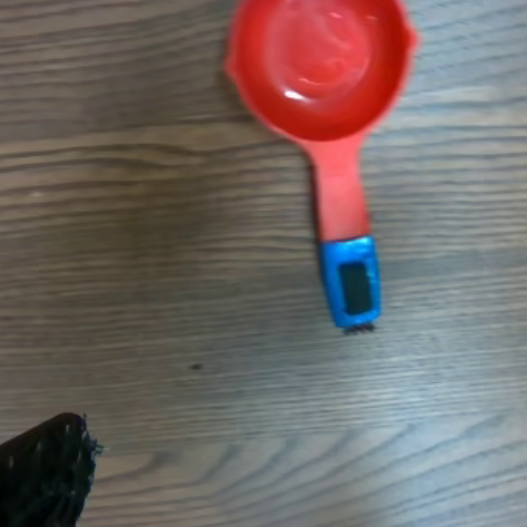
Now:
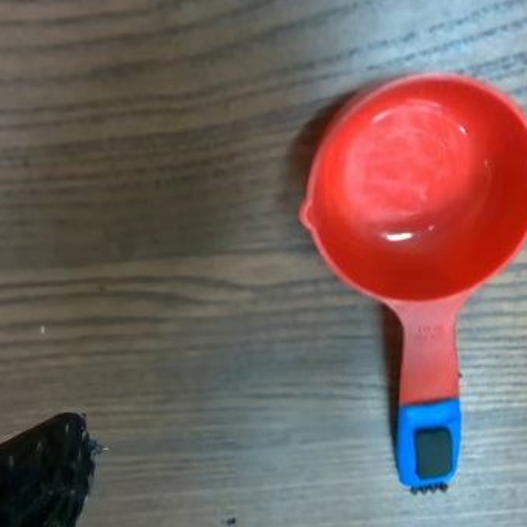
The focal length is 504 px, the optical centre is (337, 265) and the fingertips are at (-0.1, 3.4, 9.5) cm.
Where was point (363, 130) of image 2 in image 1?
[277, 6]
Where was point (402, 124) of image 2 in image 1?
[309, 3]
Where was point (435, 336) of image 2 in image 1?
[343, 174]
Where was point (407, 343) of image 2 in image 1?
[321, 182]
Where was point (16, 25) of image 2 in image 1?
out of view
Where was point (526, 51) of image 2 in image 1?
out of view
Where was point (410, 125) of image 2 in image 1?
[315, 4]
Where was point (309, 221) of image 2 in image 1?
[233, 72]
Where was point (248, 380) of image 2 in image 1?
[205, 236]
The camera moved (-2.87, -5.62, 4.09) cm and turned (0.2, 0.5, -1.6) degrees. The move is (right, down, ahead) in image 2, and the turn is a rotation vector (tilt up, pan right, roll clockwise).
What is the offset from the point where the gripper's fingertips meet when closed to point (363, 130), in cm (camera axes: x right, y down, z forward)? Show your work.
Same point in image 1: (277, 6)
Lens distortion: small
Corrected for the turn = (277, 6) rotated by (-0.2, -0.5, 1.6) degrees = (280, 6)
Parallax in y = 6 - 130 = -124 px
Pixels from centre = 6 - 265 = -259 px
Depth = (focal length * move down - pixels from centre * move ahead) / parallax = (504 * (-5.62) - (-259) * 4.09) / (-124) = (-2832.48 - (-1059.31)) / (-124) = -1773.17 / (-124) = 14.3 cm
Right of the camera = (x - centre x) * depth / focal length = (363 - 337) * 14.3 / 504 = 0.7 cm
Down from the camera = (y - centre y) * depth / focal length = (130 - 265) * 14.3 / 504 = -3.8 cm
Offset = (right, down, depth) - fingertips = (0.7, -3.8, 14.3) - (-0.1, 3.4, 9.5) = (0.8, -7.2, 4.8) cm
Would closing now pinch that exact spot? no
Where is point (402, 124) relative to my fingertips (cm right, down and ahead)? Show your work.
Same point in image 1: (309, 3)
Lens distortion: small
Corrected for the turn = (309, 3) rotated by (-0.2, -0.5, 1.6) degrees = (312, 4)
Parallax in y = 4 - 124 = -120 px
Pixels from centre = 4 - 265 = -261 px
Depth = (focal length * move down - pixels from centre * move ahead) / parallax = (504 * (-5.62) - (-261) * 4.09) / (-120) = (-2832.48 - (-1067.49)) / (-120) = -1764.99 / (-120) = 14.7 cm
Right of the camera = (x - centre x) * depth / focal length = (402 - 337) * 14.7 / 504 = 1.9 cm
Down from the camera = (y - centre y) * depth / focal length = (124 - 265) * 14.7 / 504 = -4.1 cm
Offset = (right, down, depth) - fingertips = (1.9, -4.1, 14.7) - (-0.1, 3.4, 9.5) = (2.0, -7.5, 5.2) cm
Would closing now pinch that exact spot? no
